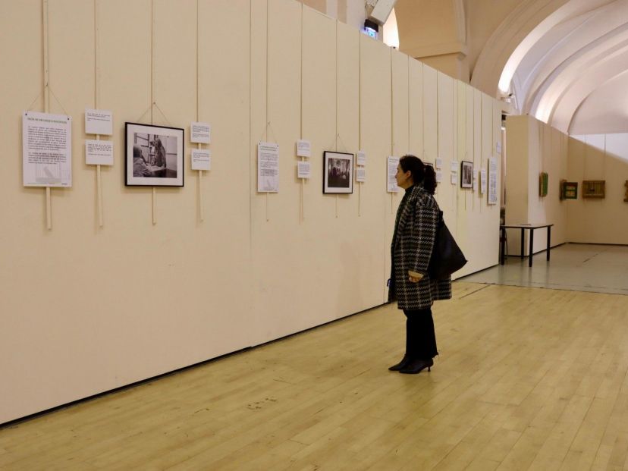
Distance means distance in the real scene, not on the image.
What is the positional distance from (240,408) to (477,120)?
9.90 m

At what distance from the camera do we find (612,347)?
22.2 ft

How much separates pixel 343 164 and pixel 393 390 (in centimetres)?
357

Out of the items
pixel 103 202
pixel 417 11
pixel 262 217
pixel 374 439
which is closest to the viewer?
pixel 374 439

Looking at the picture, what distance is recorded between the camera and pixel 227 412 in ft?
15.0

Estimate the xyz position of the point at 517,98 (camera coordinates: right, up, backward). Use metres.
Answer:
(6.74, 4.54, -20.17)

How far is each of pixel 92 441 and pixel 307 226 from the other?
3873 mm

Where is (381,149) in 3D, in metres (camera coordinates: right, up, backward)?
(1.01, 1.28, -9.00)

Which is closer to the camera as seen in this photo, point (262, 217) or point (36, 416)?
point (36, 416)

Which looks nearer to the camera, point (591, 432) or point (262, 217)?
point (591, 432)

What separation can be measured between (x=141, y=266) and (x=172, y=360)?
96cm

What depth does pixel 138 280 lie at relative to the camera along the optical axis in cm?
519

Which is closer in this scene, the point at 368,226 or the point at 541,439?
the point at 541,439

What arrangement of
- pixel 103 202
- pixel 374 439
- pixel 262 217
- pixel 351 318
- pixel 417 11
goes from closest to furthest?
pixel 374 439 → pixel 103 202 → pixel 262 217 → pixel 351 318 → pixel 417 11

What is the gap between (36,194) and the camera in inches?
174

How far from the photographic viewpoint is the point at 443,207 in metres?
11.1

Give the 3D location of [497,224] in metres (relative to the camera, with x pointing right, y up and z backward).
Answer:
(4.33, 0.27, -14.41)

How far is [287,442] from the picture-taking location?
4037mm

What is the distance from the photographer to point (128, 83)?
16.6ft

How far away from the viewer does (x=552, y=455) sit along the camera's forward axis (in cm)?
387

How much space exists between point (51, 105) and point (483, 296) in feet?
24.7

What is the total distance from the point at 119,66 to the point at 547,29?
547 inches

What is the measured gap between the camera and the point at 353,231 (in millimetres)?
8284
